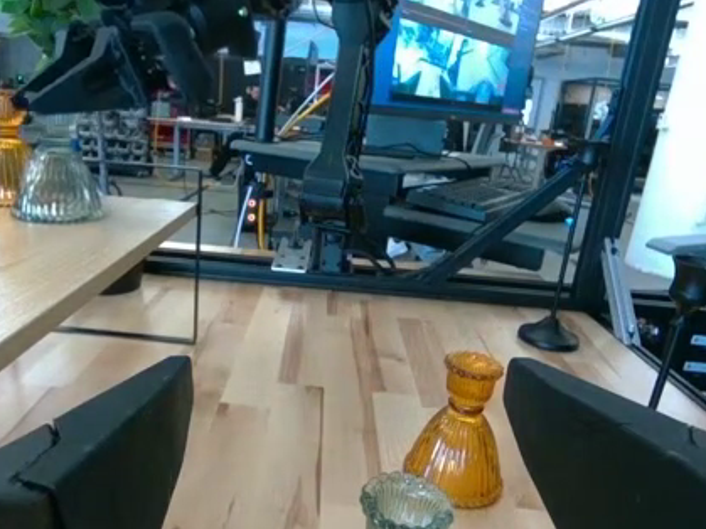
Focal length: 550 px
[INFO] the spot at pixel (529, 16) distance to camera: 120.5 centimeters
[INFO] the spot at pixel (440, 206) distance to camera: 88.0 centimeters
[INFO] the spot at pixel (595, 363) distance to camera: 61.4 centimeters
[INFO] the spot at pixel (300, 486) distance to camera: 35.7 centimeters
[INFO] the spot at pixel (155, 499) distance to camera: 8.3 centimeters
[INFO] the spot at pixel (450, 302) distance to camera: 72.1 centimeters
